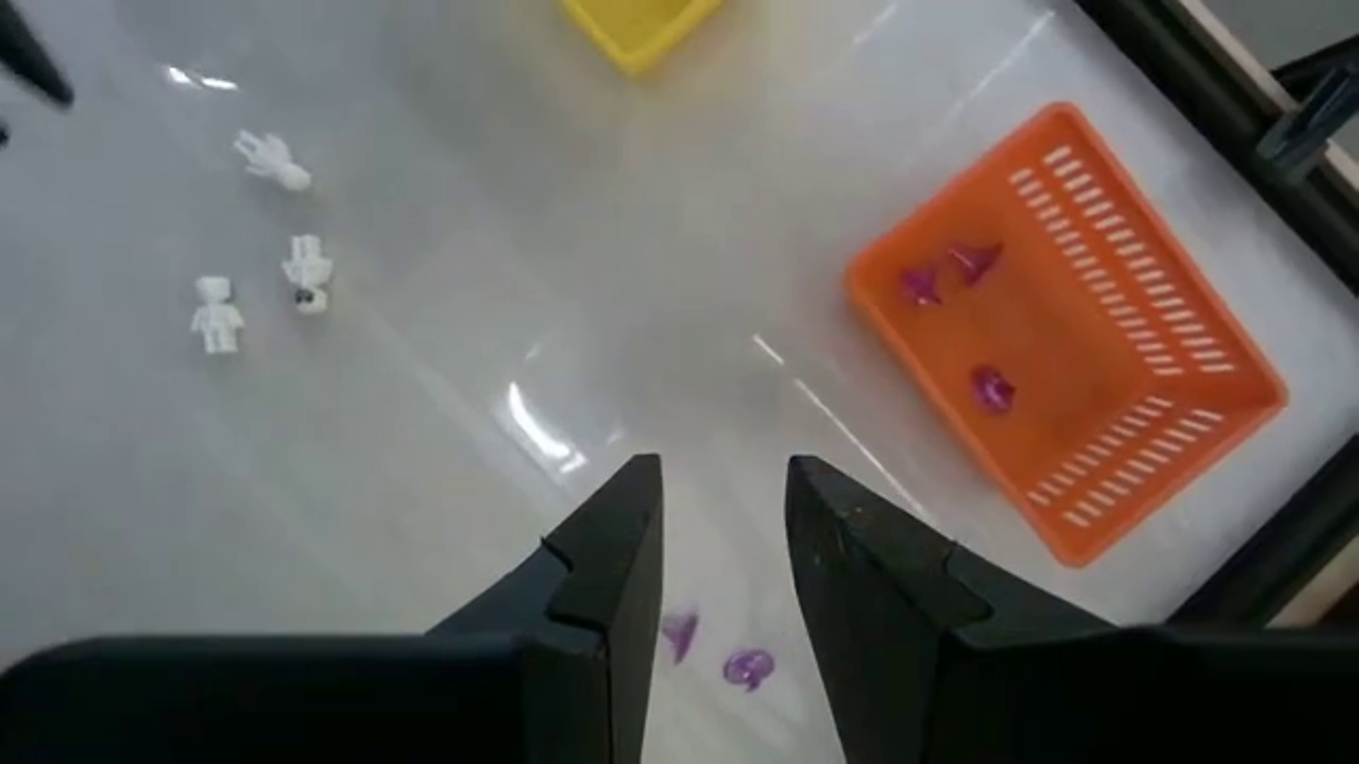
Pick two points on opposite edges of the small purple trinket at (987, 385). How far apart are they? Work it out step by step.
True size ≈ 2.5 cm
Edges: (972, 371), (1010, 408)
Apparent size = √((1010 − 972)² + (408 − 371)²) = 53 px
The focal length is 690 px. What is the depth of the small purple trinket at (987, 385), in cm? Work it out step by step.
Depth = focal length × true size / apparent size = 690 × 2.5 / 53 = 32.5 cm
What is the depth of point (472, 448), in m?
0.321
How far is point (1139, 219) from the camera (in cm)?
27.0
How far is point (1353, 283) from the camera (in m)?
0.325
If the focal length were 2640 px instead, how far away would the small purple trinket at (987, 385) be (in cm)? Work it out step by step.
Depth = focal length × true size / apparent size = 2640 × 2.5 / 53 = 124.5 cm
